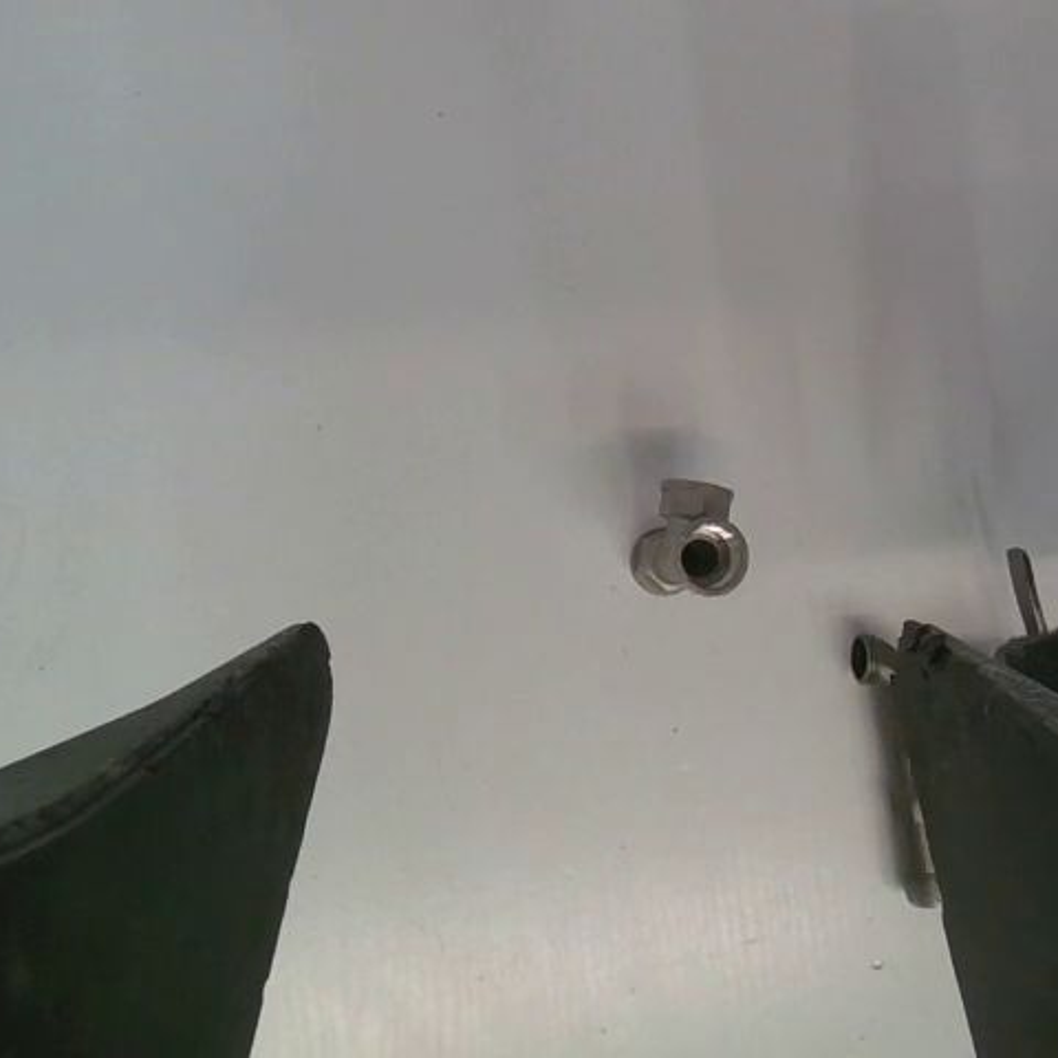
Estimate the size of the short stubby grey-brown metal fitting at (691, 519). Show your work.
Physical span ~ 3.9 cm
Endpoints: (691, 481), (691, 591)
Span in pixels = 591 - 481 = 110 px
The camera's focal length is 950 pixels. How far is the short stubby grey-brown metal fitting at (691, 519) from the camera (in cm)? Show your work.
Depth = focal length * physical span / span in pixels = 950 * 3.9 / 110 = 33.7 cm
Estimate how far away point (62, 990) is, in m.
0.078
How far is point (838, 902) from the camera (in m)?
0.370
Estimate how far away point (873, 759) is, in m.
0.378
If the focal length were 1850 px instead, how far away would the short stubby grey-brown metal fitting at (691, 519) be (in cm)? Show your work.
Depth = focal length * physical span / span in pixels = 1850 * 3.9 / 110 = 65.6 cm
